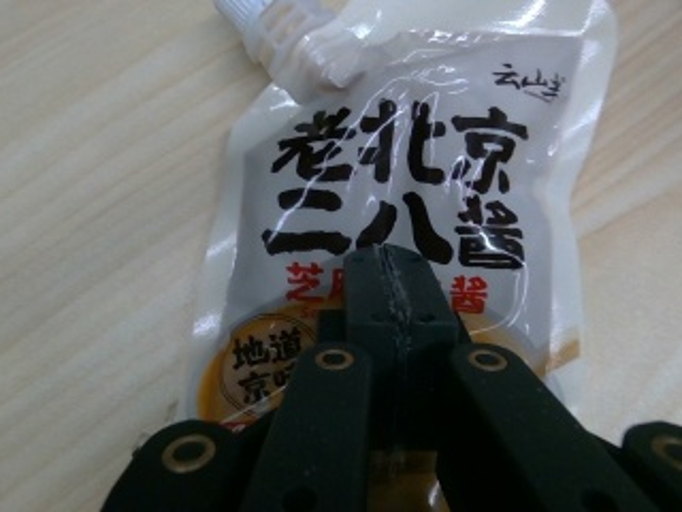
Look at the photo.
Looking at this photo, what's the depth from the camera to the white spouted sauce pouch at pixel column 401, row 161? Around 9.3 cm
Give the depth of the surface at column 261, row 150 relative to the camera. Around 9.8 cm
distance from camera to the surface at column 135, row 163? Around 12.7 cm
